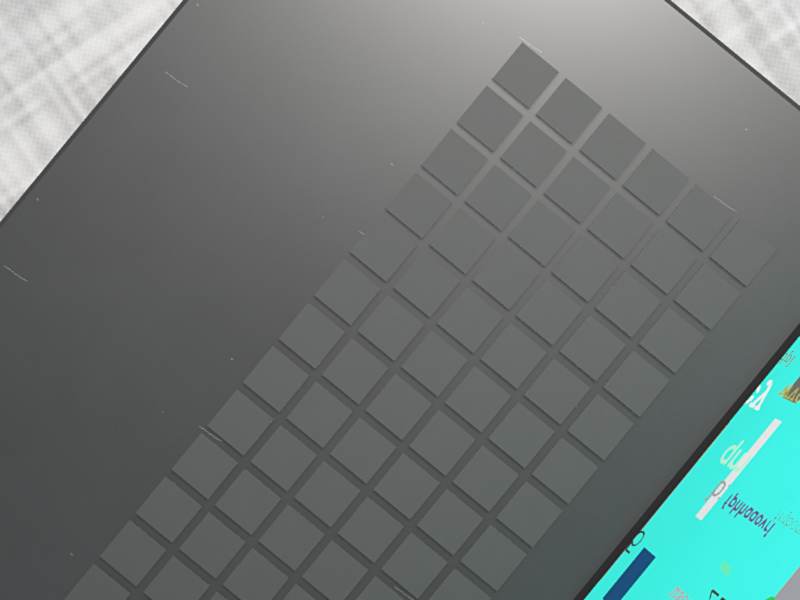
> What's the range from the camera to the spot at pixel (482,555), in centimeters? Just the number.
60.4
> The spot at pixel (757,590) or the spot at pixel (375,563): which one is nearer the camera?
spot at pixel (757,590)
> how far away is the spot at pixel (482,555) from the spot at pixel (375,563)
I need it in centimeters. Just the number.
3.6
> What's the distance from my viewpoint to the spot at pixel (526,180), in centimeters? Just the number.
60.7
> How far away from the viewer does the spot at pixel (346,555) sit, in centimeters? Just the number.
60.4
